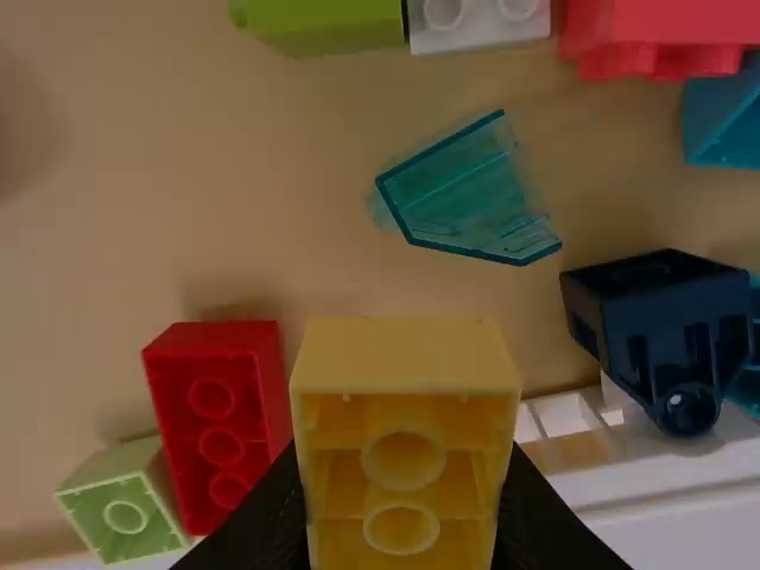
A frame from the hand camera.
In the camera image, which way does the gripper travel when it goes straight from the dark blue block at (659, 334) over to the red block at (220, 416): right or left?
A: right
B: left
B
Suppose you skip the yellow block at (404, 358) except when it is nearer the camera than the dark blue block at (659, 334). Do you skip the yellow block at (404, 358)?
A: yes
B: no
B
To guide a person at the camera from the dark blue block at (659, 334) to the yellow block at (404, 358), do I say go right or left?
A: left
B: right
A
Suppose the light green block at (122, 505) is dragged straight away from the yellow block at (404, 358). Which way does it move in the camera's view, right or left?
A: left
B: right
A
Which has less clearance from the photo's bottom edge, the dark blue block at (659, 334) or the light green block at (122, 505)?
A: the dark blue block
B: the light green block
B
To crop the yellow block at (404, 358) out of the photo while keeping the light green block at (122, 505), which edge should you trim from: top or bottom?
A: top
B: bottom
A
